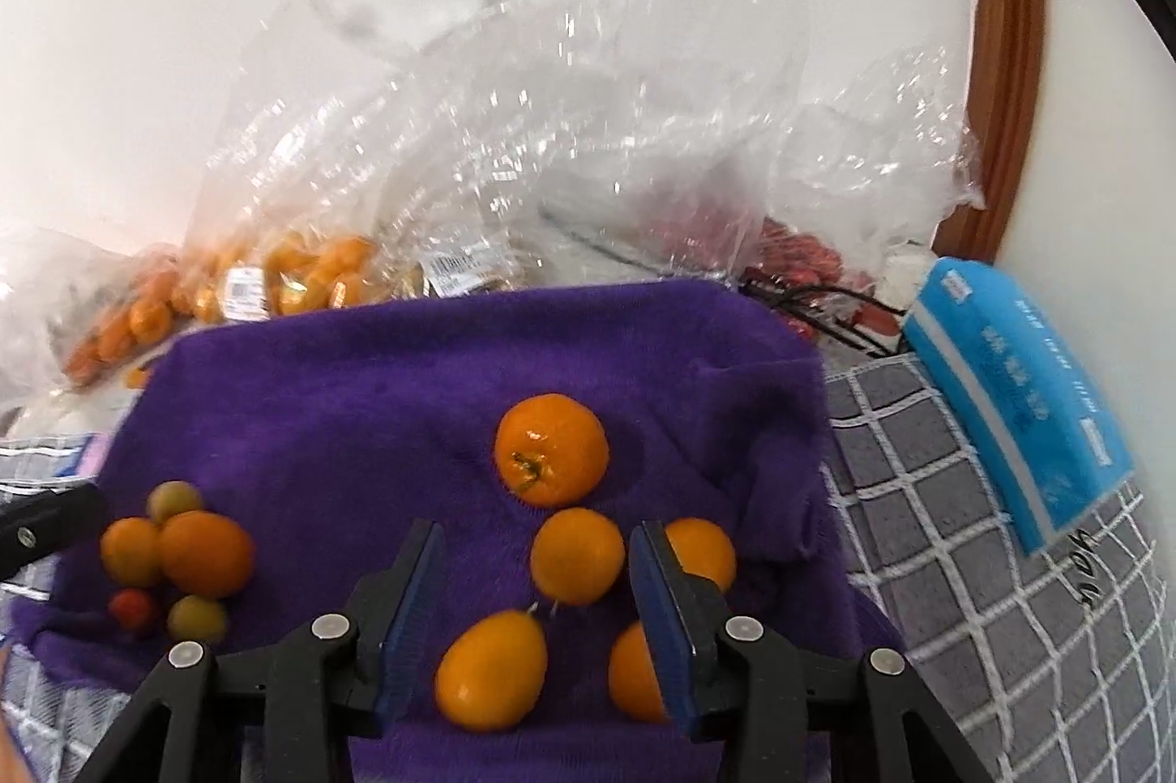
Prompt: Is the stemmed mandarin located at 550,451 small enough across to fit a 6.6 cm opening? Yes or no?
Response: yes

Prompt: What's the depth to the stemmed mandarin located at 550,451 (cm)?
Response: 17.5 cm

